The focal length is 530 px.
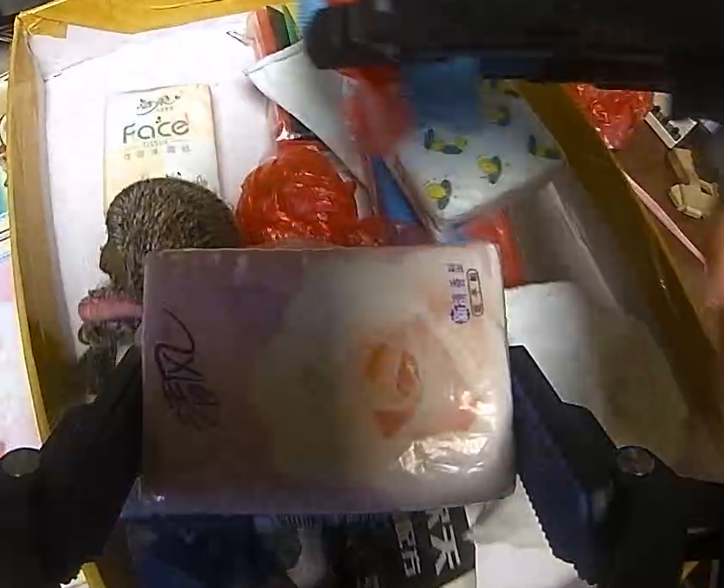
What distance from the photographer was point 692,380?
19.8cm

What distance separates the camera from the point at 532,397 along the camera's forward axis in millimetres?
99

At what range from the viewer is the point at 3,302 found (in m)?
0.184

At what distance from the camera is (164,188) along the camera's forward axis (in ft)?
0.527

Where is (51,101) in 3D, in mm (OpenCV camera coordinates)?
(-151, -89, 214)

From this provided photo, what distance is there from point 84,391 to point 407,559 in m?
0.125

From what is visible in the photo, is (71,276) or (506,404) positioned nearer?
(506,404)

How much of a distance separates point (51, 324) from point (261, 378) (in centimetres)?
11.4

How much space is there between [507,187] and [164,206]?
11.2 centimetres

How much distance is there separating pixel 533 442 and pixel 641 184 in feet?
3.084

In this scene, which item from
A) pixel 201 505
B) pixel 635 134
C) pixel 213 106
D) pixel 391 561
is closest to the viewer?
pixel 201 505

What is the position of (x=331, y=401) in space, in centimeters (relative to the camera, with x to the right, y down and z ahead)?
(-0.6, 2.0, 9.8)

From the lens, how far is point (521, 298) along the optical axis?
16.5 cm

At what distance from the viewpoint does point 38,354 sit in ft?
0.483

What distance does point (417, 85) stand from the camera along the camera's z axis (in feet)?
0.538

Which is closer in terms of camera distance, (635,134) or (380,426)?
(380,426)

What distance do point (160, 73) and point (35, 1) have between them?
0.105 metres

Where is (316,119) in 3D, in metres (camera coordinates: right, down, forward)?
(-0.018, -0.071, 0.207)

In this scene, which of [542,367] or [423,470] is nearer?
[423,470]

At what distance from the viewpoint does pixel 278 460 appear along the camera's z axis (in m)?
0.096

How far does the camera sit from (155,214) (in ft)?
0.508

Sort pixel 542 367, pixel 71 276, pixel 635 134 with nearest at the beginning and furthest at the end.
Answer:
pixel 542 367 → pixel 71 276 → pixel 635 134
